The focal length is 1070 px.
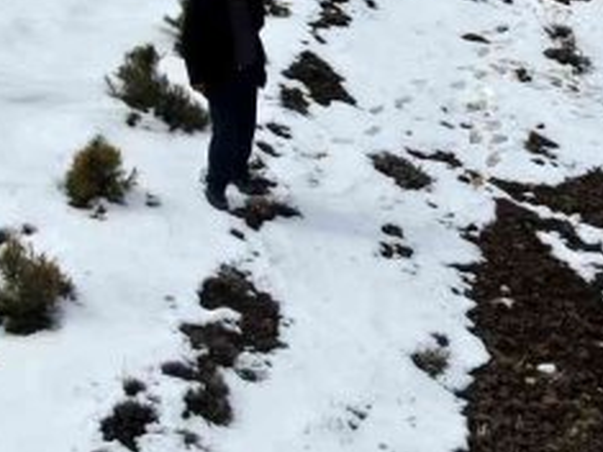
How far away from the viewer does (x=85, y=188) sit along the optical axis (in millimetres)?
10241

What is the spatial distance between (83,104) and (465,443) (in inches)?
239

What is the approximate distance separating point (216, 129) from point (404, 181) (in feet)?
8.91

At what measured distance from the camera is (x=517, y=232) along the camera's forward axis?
11.9 meters

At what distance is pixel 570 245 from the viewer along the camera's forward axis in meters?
11.8

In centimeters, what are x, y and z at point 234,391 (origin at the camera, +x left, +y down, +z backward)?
(47, 124, -841)

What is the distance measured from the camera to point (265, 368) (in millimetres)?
8737

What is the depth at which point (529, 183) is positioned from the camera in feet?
43.0

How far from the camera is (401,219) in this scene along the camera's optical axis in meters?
11.6

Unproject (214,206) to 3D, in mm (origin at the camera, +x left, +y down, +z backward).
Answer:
(827, -203, -10793)

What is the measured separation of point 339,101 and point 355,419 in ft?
20.9

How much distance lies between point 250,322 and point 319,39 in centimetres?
722

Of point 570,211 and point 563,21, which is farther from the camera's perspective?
point 563,21

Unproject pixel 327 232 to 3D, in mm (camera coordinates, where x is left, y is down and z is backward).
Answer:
(-284, 58, -10998)

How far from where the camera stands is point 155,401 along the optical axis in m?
8.05

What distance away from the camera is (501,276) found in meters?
11.0

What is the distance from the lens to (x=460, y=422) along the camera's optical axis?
8.70 m

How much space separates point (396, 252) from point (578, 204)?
313 cm

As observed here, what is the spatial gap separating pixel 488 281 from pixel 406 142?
10.0 ft
